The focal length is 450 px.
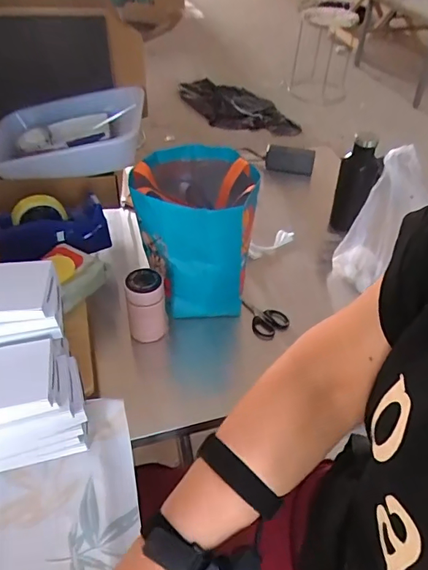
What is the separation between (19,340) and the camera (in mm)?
559

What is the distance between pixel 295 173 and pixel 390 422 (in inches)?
43.72

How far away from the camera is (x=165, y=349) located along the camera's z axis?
89.4 centimetres

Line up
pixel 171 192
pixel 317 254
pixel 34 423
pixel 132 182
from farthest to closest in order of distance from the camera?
pixel 317 254, pixel 171 192, pixel 132 182, pixel 34 423

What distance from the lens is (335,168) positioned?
4.495 feet

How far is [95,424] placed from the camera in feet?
2.09

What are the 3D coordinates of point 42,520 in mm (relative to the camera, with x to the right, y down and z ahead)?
(-206, 283, 545)

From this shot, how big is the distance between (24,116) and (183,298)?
2.050ft

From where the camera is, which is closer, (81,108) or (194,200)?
(194,200)

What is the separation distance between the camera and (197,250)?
2.485 ft

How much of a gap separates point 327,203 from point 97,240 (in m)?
0.68

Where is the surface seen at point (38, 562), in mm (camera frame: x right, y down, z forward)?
(-199, 315, 513)

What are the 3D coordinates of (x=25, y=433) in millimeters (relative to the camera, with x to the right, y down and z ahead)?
(-224, 177, 539)

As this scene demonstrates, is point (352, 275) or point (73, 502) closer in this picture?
point (73, 502)

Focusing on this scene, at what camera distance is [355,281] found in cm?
93.9

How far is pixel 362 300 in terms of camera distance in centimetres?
36.4

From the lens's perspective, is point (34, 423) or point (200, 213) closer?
point (34, 423)

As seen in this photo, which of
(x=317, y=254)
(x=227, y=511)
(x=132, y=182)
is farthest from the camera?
(x=317, y=254)

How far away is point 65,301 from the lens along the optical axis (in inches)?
30.83

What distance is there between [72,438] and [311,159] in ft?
3.35

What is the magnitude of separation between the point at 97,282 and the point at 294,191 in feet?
2.27

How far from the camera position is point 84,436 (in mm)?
597

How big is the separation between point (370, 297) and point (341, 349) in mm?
46
